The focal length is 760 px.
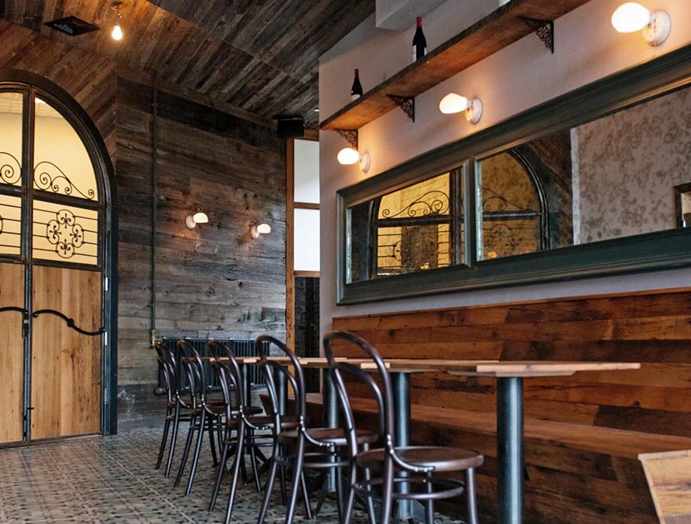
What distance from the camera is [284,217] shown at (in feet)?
32.8

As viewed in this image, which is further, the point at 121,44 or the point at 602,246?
the point at 121,44

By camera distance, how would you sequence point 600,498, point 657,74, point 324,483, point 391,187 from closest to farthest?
1. point 600,498
2. point 657,74
3. point 324,483
4. point 391,187

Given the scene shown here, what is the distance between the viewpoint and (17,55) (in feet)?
23.4

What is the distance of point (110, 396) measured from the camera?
304 inches

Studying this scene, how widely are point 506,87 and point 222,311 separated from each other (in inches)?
211

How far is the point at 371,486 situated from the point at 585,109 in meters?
2.27

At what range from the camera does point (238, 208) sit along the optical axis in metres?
9.43

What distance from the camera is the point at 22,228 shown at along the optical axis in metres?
7.07

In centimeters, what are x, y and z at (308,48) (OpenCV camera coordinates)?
(-33, -188, 677)

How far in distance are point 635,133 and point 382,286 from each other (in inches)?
100

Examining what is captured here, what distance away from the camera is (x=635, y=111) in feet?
12.0

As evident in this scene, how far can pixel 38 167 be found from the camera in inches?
286

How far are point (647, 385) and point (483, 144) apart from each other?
1.93m

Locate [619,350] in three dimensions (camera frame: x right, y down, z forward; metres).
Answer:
(1.24, 0.40, 3.54)

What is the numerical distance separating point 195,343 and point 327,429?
5128 millimetres

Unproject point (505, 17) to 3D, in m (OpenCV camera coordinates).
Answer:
(0.85, -1.30, 4.15)

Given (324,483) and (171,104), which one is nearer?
(324,483)

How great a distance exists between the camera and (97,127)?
785 cm

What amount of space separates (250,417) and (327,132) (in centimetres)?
342

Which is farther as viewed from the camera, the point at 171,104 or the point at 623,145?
the point at 171,104

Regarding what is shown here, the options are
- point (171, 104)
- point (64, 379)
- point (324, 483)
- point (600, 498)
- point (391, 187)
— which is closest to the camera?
point (600, 498)

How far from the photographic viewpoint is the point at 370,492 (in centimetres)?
275
